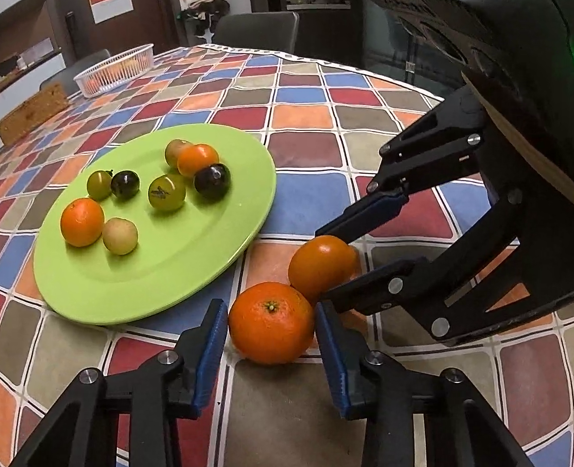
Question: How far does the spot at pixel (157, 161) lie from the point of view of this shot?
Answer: 247 mm

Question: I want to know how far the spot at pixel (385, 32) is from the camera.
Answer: 1030 mm

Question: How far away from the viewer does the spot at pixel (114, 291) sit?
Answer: 142 mm

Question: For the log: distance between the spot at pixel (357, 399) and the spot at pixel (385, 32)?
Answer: 1503 mm

